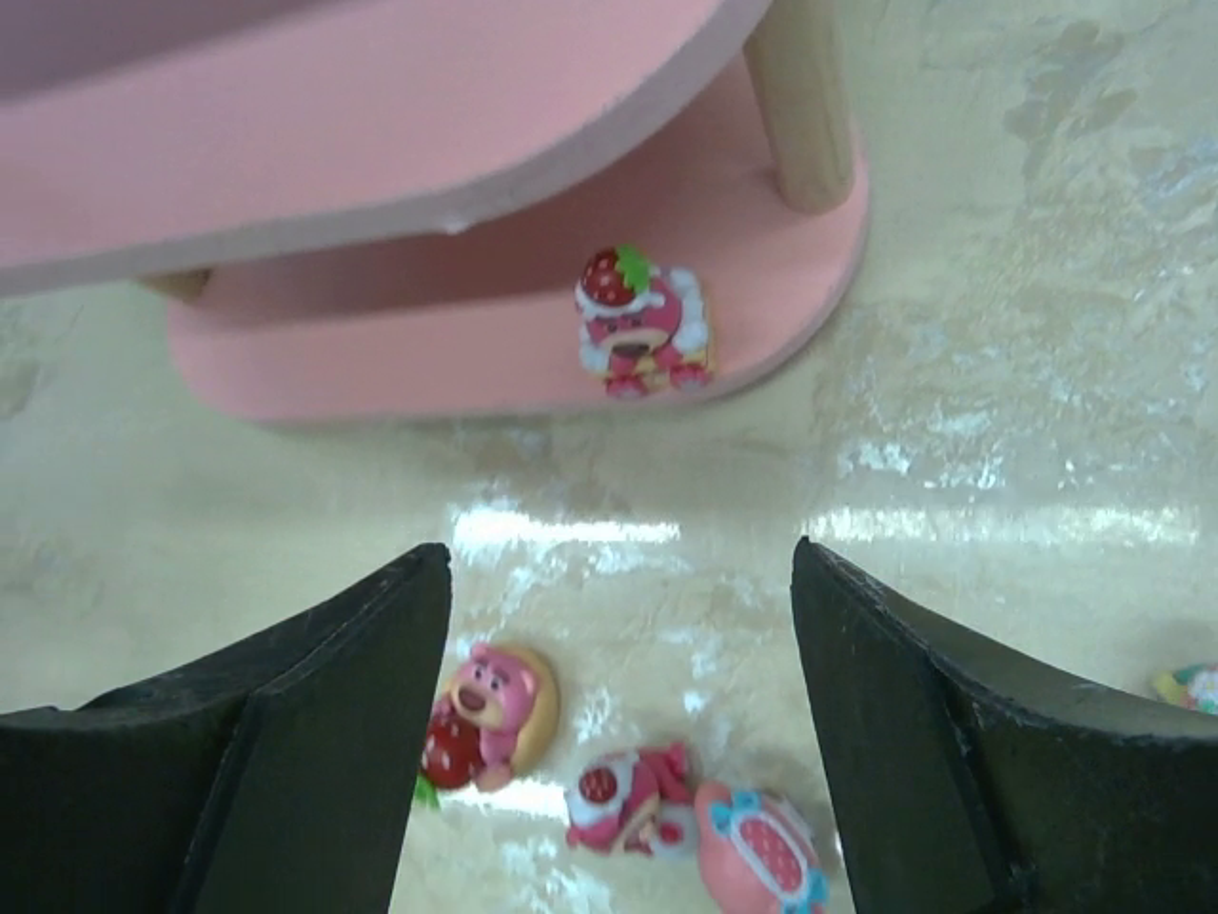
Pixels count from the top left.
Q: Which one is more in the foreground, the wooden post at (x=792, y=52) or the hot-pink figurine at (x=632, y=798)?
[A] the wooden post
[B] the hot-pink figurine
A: [A] the wooden post
